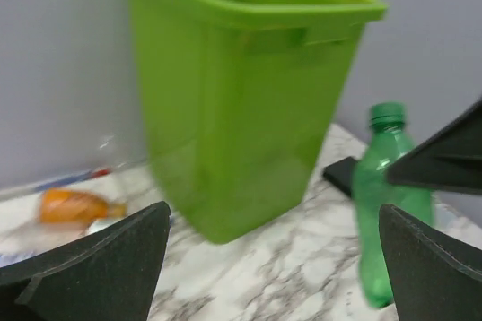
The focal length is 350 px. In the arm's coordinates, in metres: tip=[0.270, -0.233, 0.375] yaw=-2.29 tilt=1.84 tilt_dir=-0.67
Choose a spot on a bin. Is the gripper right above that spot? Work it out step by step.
Bin: at (247, 41)
Where the gripper would land: below the image
Gap right in the image ≈ -0.037 m
Gap up in the image ≈ 0.263 m
Image right, in the arm's axes = (cos(yaw), sin(yaw)) = (cos(-2.29), sin(-2.29)) = (-0.659, -0.752)
Image up, in the arm's axes = (-sin(yaw), cos(yaw)) = (0.752, -0.659)
Move = gap right × image right + gap up × image up = -0.037 × (-0.659, -0.752) + 0.263 × (0.752, -0.659) = (0.222, -0.145) m
New position = tip + move = (0.270, -0.233) + (0.222, -0.145) = (0.492, -0.378) m
Distance to move = √(0.222² + (-0.145)²) = 0.265 m
Lined up (within 0.02 m)? 0.265 ≥ 0.02, so no
